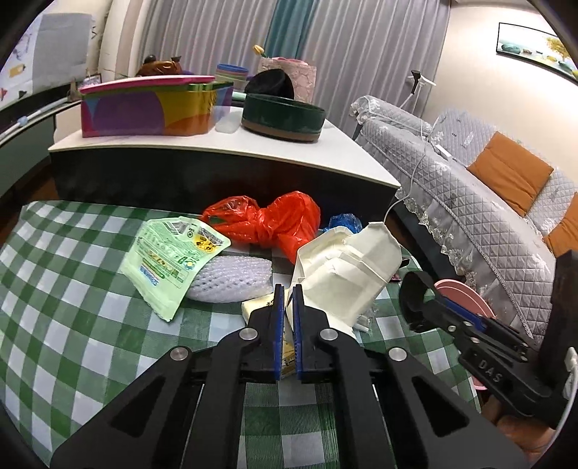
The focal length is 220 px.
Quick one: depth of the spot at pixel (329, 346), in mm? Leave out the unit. 70
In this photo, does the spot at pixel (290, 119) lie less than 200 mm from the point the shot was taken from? no
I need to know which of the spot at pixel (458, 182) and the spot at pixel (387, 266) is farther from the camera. spot at pixel (458, 182)
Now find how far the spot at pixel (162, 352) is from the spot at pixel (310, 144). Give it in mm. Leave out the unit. 344
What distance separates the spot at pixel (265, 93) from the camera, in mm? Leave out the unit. 550
